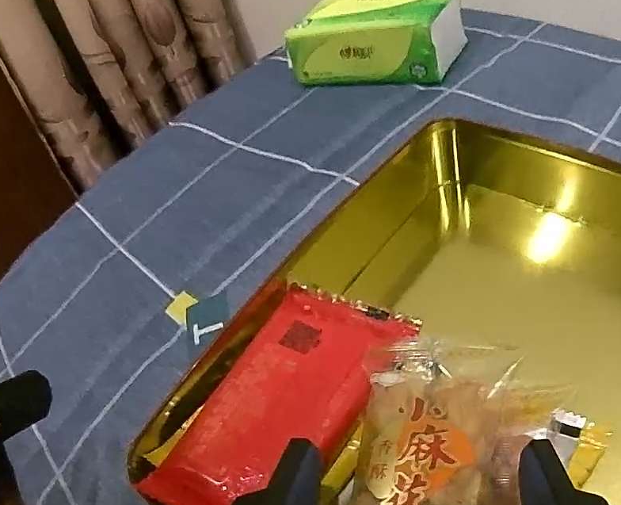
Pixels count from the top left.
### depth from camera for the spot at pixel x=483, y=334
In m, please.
0.211 metres

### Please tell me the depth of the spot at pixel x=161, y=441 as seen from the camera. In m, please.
0.179 metres

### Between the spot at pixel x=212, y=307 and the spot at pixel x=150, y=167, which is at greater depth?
the spot at pixel x=150, y=167

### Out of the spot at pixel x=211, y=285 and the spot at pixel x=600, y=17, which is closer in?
the spot at pixel x=211, y=285

